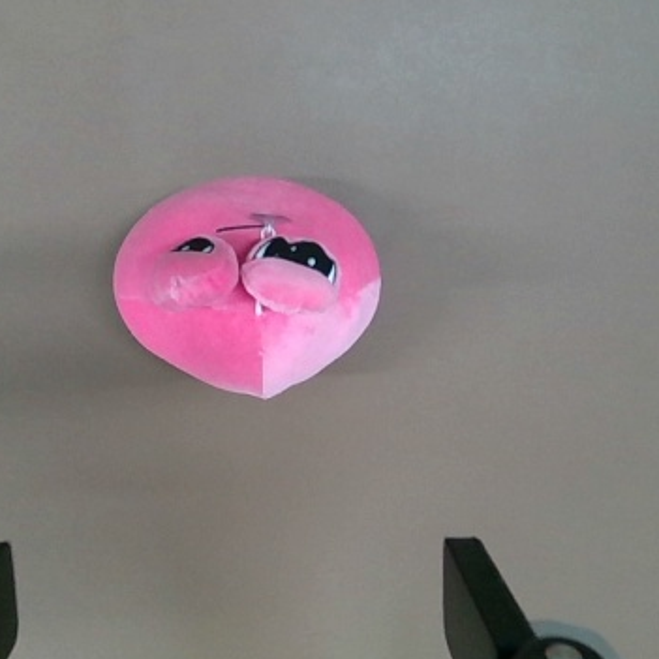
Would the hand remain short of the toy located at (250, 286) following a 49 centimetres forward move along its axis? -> nope
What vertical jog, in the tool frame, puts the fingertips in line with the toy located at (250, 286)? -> 3.0 centimetres up
